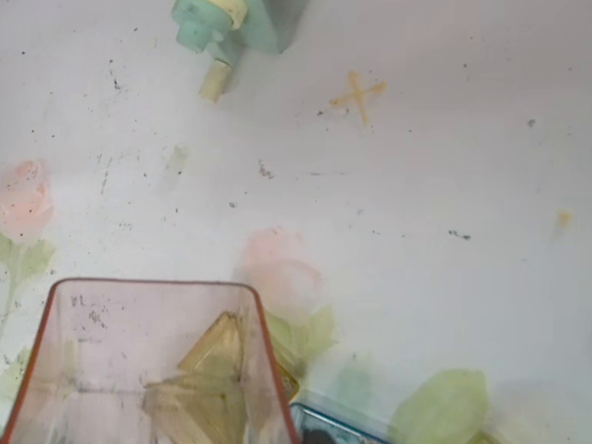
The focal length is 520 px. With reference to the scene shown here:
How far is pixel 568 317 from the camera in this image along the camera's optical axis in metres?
0.26

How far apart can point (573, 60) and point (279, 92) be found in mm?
126

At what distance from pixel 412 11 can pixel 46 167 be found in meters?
0.22

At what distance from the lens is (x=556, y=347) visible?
254 millimetres

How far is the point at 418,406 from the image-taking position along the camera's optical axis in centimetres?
25.7

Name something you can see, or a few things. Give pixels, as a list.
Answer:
- clear tray (125, 364)

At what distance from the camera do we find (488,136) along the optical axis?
0.26 m

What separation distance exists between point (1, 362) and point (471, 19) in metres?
0.30

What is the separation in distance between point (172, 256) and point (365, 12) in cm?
15.4

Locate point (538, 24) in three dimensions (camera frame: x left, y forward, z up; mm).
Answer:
(-103, 265, 84)

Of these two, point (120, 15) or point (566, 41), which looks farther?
point (120, 15)

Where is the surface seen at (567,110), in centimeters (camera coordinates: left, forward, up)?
(-11.0, 26.1, 4.7)

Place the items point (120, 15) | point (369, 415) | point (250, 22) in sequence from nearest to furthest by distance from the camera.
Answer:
point (250, 22), point (369, 415), point (120, 15)

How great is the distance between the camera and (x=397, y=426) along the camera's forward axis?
0.842 ft

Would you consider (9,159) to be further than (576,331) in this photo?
Yes

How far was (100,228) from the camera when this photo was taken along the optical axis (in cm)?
28.0

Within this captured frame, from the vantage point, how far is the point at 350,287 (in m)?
0.26

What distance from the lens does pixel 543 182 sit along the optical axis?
260mm
